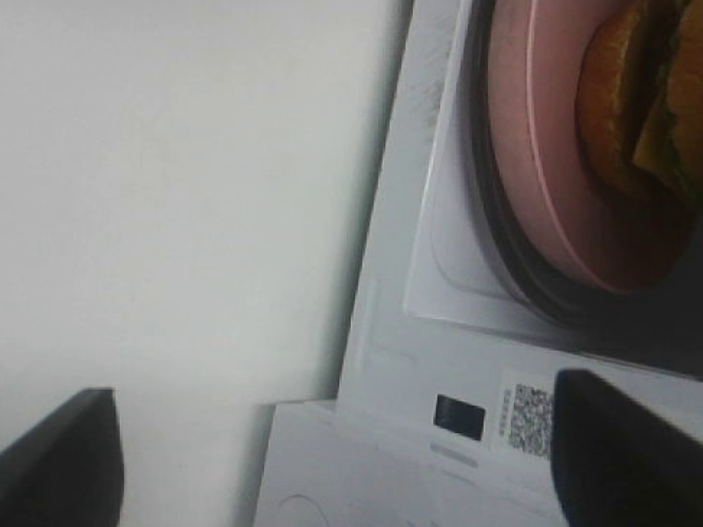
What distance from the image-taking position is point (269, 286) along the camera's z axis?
1.000 ft

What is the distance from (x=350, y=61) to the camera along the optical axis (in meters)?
0.32

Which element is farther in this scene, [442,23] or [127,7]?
[442,23]

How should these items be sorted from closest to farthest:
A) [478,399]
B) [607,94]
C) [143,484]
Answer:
[478,399] → [143,484] → [607,94]

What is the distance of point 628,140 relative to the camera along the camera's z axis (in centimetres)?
33.8

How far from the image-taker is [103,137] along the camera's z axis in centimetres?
24.5

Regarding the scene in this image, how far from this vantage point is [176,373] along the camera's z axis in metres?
0.28

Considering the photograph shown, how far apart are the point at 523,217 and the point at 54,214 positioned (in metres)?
0.19

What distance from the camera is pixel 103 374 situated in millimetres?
258

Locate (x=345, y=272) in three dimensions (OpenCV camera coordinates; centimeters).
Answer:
(-0.3, 0.4, 33.3)

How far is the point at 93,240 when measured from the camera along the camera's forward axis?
0.813 feet

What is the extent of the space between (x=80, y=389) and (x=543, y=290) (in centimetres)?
28.3

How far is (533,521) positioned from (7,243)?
0.592ft

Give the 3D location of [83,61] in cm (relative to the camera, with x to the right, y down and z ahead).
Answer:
(-9.0, -6.8, 23.8)

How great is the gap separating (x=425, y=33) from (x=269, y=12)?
69 mm

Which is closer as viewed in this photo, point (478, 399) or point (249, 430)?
point (478, 399)

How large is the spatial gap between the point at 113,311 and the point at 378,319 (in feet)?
0.32

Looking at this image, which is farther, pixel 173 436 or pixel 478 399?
pixel 173 436

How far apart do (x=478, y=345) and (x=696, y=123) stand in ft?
0.50

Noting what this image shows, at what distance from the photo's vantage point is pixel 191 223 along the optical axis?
0.28 m

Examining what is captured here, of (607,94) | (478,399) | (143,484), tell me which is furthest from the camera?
(607,94)

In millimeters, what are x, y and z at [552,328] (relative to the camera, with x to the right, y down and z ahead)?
(102, 33, 372)

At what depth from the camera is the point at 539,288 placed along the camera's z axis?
0.35 meters
